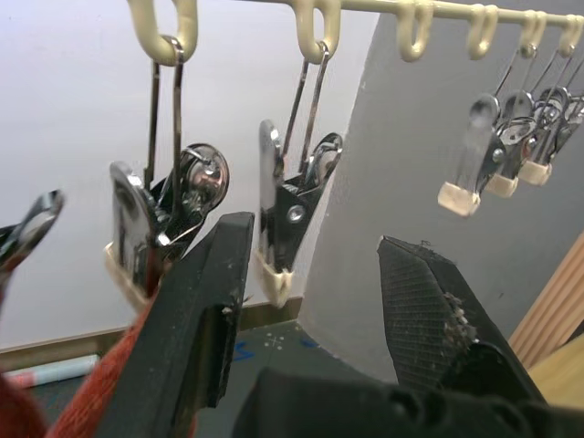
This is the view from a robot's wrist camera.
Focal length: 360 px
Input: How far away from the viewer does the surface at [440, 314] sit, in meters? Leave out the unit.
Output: 0.071
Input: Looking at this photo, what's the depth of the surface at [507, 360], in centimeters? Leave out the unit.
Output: 6.2
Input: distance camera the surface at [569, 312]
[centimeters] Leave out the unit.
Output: 41.5
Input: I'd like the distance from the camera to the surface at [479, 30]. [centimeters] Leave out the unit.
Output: 17.8
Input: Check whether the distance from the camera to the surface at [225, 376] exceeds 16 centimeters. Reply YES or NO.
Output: NO.
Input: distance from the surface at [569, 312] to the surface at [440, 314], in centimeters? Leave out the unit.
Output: 46.6
